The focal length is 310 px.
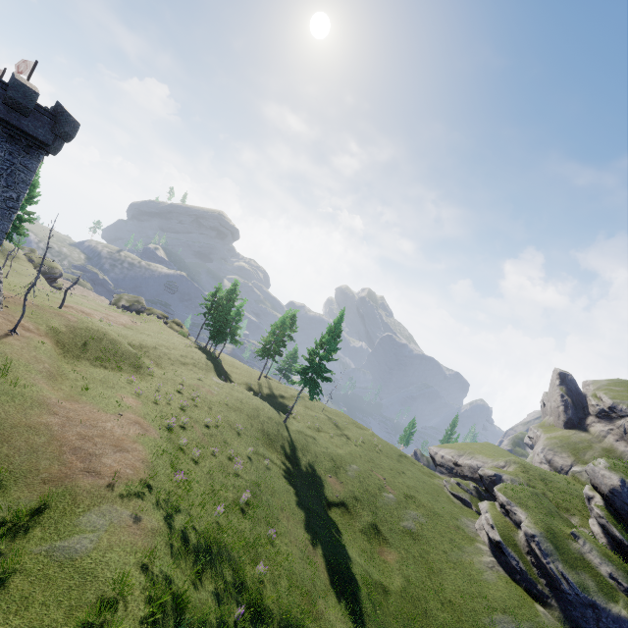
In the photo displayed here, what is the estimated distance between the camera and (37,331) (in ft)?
78.0

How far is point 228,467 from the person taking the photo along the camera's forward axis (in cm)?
2297

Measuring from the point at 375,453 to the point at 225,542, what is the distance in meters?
32.2

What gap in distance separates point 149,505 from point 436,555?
26946mm

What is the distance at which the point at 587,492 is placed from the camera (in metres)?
32.8

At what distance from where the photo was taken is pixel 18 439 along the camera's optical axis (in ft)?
46.1

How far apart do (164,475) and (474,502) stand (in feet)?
132

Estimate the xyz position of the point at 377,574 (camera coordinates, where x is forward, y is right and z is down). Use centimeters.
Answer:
(2333, 470, 1936)

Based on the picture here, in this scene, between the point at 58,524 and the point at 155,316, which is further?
the point at 155,316

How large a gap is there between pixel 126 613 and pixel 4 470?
815 cm

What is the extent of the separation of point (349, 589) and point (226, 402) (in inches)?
756

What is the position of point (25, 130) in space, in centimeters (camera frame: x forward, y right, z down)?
(2192, -2017, -1284)

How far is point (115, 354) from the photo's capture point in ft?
93.8

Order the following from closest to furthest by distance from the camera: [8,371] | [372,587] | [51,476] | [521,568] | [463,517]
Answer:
[51,476]
[8,371]
[372,587]
[521,568]
[463,517]

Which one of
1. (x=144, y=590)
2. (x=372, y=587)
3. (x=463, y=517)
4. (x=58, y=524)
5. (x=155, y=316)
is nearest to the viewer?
(x=144, y=590)

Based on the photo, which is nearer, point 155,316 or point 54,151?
point 54,151

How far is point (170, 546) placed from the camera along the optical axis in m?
12.6

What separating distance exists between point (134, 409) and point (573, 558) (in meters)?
38.1

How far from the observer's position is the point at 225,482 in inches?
834

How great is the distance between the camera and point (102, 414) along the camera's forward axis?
61.0 feet

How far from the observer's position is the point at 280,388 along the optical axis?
181ft

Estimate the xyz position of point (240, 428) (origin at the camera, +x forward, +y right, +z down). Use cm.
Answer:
(2934, -683, 1068)

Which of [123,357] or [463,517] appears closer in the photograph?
[123,357]
